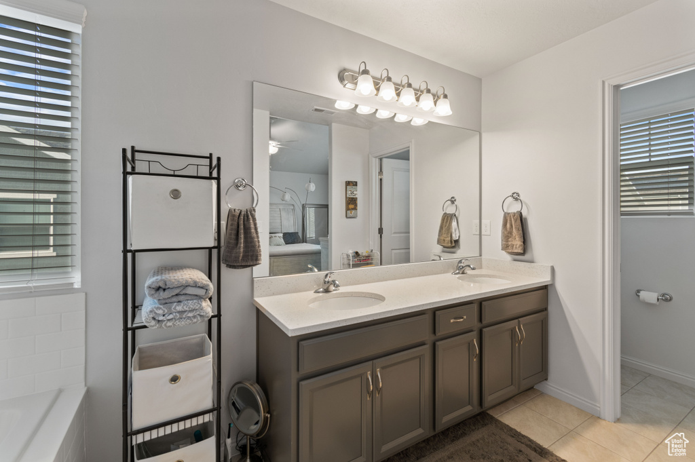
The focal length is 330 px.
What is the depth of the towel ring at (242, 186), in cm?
174.0
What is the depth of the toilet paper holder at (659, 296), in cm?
252.9
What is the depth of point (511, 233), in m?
2.453
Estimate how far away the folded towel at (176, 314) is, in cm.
127.4
